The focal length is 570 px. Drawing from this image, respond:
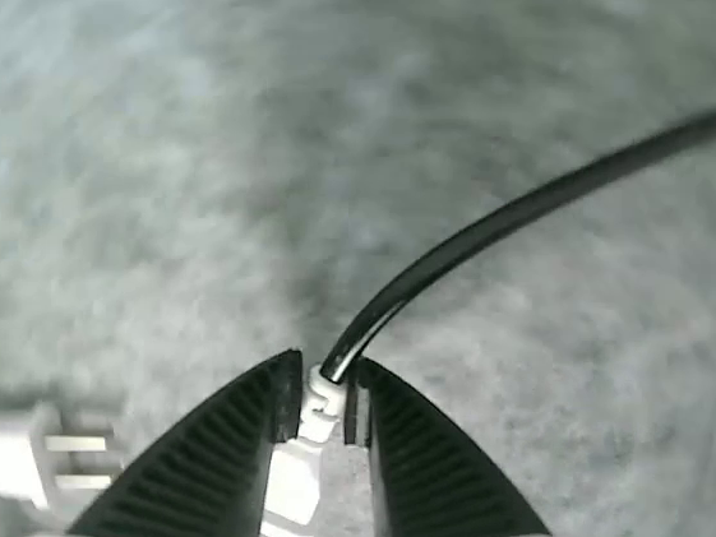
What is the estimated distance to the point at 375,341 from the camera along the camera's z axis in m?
0.130

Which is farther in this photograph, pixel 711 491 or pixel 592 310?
pixel 711 491

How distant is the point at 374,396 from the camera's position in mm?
111

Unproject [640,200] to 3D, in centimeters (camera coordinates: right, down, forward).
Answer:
(5.6, -1.3, 11.5)

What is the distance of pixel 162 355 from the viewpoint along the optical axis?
0.436 feet

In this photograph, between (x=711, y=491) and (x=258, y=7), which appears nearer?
(x=258, y=7)

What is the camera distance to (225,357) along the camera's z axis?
13.3 cm

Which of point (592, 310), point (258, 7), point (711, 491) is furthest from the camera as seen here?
point (711, 491)

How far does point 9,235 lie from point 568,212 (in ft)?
0.376

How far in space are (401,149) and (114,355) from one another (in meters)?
0.081

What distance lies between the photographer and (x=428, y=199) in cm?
11.5

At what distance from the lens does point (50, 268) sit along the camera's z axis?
123 millimetres

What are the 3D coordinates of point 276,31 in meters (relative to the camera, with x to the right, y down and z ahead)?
(-0.014, -0.041, 0.102)

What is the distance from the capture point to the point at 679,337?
0.129 m

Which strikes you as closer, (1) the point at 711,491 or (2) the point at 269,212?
(2) the point at 269,212

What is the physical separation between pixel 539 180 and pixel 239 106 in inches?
2.33

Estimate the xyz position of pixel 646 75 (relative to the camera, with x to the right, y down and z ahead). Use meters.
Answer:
(0.052, -0.035, 0.104)

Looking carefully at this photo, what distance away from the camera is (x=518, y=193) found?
4.51 inches

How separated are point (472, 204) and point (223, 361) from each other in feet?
0.219

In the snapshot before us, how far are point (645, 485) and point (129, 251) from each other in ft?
0.459

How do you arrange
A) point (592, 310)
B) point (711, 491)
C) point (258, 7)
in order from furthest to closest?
point (711, 491) → point (592, 310) → point (258, 7)

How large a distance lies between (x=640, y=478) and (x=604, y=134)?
93 millimetres

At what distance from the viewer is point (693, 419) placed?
140 millimetres
